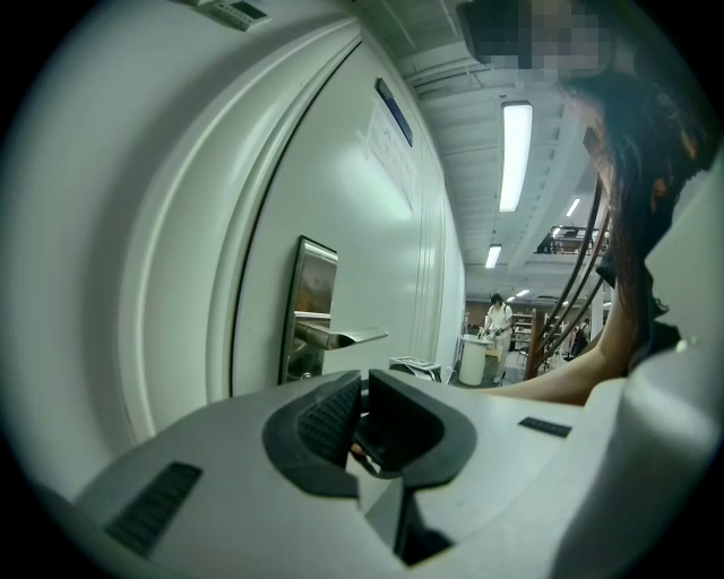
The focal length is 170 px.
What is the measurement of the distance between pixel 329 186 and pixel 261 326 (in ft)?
0.75

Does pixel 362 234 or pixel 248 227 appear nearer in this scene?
pixel 248 227

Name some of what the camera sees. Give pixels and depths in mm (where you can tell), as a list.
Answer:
- plate [313,297]: 223 mm
- person [497,323]

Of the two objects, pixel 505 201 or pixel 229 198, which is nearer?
pixel 229 198

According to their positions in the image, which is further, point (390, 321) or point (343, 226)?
point (390, 321)

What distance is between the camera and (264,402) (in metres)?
0.06

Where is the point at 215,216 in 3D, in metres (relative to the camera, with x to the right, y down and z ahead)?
(-0.133, -0.066, 0.119)

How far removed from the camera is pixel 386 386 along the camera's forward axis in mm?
86

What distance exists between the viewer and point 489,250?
2.32 meters

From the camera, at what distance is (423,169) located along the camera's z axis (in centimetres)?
67.4

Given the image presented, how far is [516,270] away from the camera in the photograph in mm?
3444

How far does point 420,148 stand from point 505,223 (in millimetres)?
2262

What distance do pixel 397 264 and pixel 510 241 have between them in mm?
3206

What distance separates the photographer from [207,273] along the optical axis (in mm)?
122

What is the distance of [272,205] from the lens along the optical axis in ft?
0.58

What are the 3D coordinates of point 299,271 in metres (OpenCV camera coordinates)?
(-0.079, -0.022, 0.204)

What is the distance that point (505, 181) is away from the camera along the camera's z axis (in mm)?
1018

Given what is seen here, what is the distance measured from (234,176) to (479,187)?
88.14 inches
